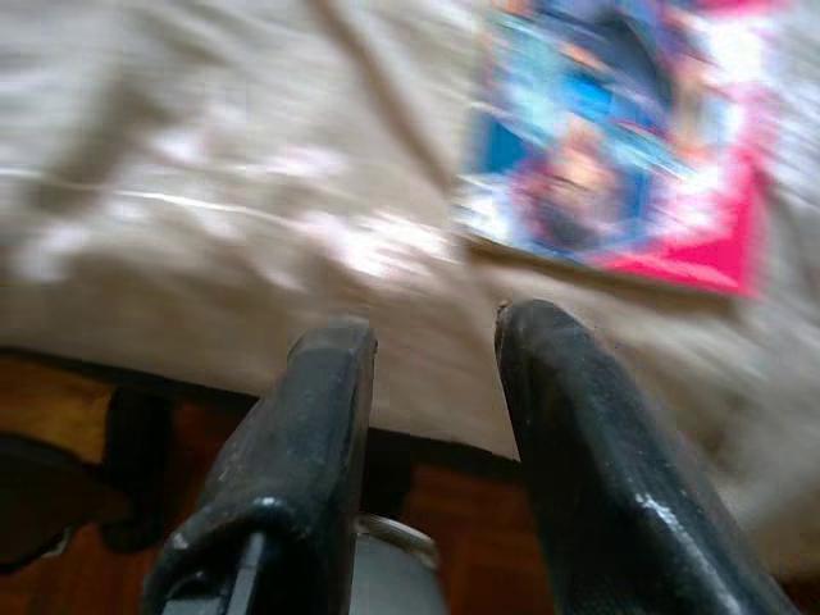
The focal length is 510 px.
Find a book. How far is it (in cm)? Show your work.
Location: (622, 114)
Endpoints: (471, 109), (769, 150)
Span in pixels = √((769 - 471)² + (150 - 109)²) = 301 px
True span ≈ 14.8 cm
Distance from the camera = focal length · true span / span in pixels = 510 · 14.8 / 301 = 25.1 cm
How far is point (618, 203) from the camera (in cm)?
24.8
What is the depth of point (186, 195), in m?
0.245
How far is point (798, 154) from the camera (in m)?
0.236
